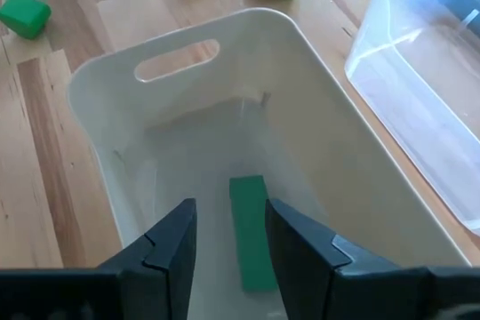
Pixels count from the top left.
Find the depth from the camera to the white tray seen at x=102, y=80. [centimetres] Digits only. 17.3
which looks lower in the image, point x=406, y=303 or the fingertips point x=406, y=303
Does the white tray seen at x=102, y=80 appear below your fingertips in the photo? no
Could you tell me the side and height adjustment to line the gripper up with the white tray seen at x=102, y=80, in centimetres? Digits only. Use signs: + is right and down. (-7.3, -4.0)
